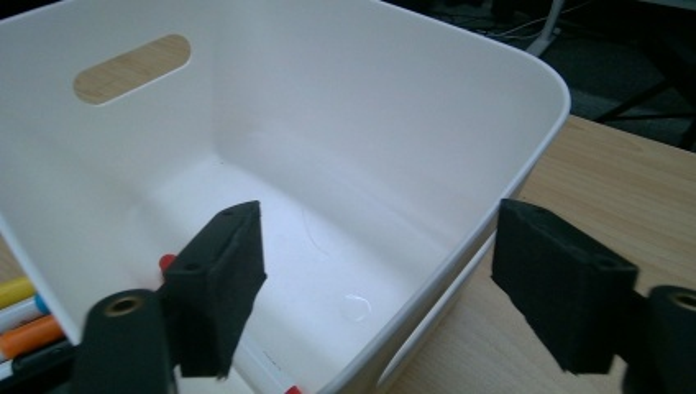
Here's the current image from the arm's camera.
pixel 555,191 distance from viewpoint = 29.5 cm
estimated depth of the red-capped marker located at 271,373 = 20.9 cm
nearer the camera, pixel 276,311 or pixel 357,168 = Pixel 276,311
